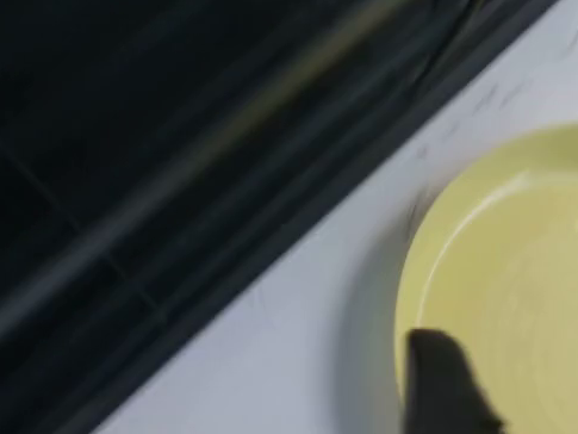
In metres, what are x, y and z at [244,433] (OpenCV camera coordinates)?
(-0.016, 0.078, 0.260)

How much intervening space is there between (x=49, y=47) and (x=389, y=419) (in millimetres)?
205

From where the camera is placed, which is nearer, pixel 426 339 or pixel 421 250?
pixel 426 339

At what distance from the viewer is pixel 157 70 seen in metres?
0.31

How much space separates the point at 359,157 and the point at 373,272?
48mm

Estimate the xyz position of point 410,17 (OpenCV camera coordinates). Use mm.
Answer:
(50, -82, 300)

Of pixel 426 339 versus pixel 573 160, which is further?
pixel 573 160

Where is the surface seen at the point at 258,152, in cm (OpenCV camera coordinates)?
(-1.2, -2.5, 27.9)

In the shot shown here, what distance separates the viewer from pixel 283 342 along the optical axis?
10.73 inches

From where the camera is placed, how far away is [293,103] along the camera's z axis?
283 mm

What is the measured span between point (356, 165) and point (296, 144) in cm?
2.9

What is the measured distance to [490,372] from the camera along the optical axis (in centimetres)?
27.0

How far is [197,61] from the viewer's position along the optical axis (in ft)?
1.01

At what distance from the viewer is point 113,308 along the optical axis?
252mm

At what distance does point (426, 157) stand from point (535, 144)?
44 millimetres

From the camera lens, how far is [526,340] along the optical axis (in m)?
0.28

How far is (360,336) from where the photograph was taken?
0.28 metres

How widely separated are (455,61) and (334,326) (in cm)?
12.7

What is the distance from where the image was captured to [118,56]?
12.16 inches

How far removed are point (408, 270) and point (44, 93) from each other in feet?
0.54
